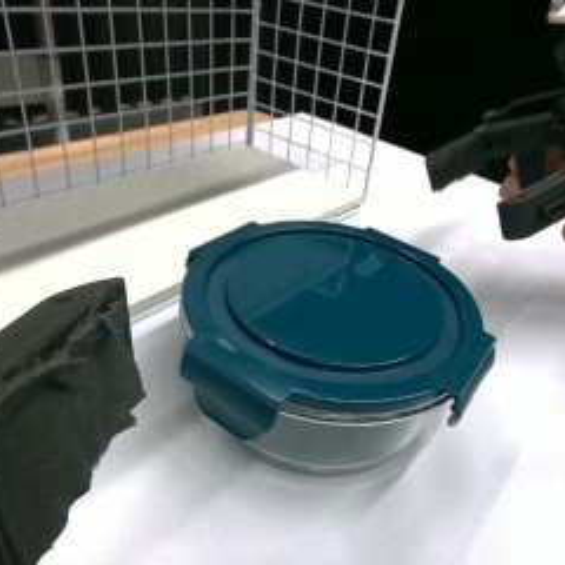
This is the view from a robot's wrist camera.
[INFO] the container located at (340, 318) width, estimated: 142 mm.
